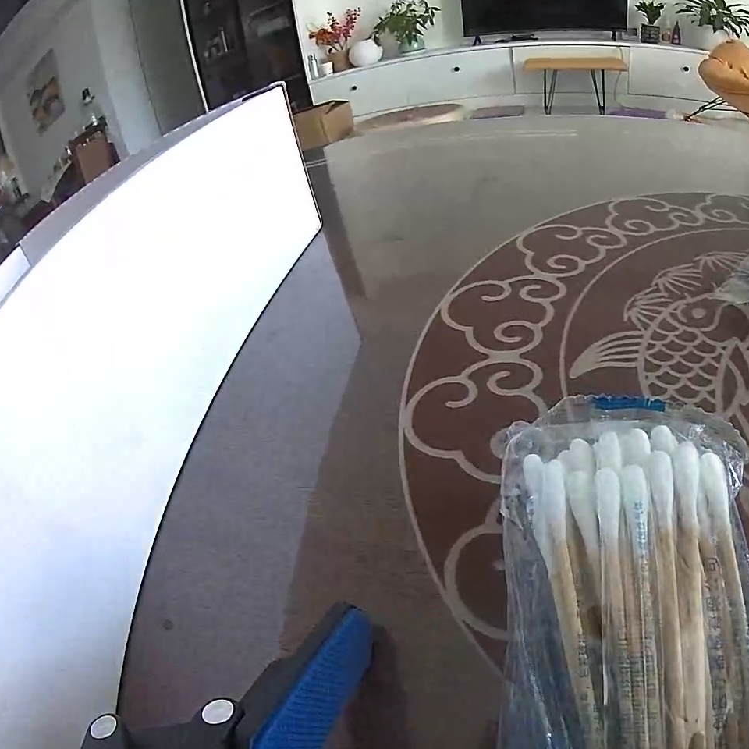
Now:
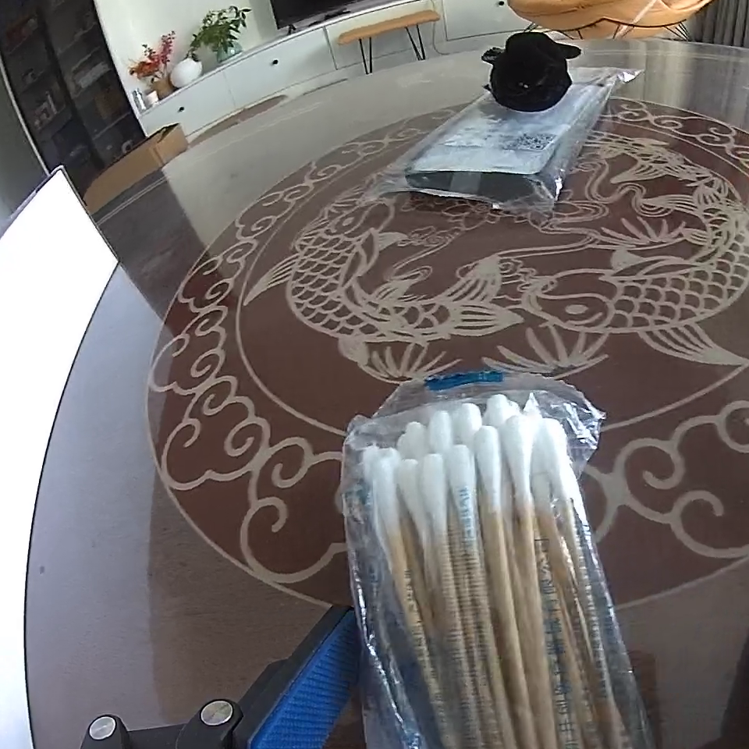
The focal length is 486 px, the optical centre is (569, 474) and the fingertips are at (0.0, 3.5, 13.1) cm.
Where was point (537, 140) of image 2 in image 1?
out of view
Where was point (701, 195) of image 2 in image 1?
out of view
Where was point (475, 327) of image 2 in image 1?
out of view
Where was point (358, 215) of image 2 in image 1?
[710, 310]
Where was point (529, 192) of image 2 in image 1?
out of view
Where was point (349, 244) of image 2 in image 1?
[713, 350]
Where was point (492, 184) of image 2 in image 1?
out of view
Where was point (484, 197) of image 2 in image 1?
out of view
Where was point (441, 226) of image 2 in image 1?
out of view
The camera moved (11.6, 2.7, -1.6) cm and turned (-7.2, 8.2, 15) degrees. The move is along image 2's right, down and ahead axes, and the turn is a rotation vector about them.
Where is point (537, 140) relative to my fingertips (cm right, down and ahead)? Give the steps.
Same point in image 1: out of view, so can't triangulate
Depth ≈ 20.9 cm
Right of the camera ≈ -1.7 cm
Down from the camera ≈ -17.4 cm
Offset = (right, down, depth) − fingertips = (-1.7, -17.4, 20.9) − (0.0, 3.5, 13.1) = (-1.7, -20.9, 7.8) cm
Is that point where the fingertips would close? no
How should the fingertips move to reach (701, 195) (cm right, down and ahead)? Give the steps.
Same point in image 1: out of view, so can't triangulate
Depth ≈ 20.6 cm
Right of the camera ≈ 6.5 cm
Down from the camera ≈ -13.9 cm
Offset = (right, down, depth) − fingertips = (6.5, -13.9, 20.6) − (0.0, 3.5, 13.1) = (6.5, -17.4, 7.5) cm
Is that point where the fingertips would close? no
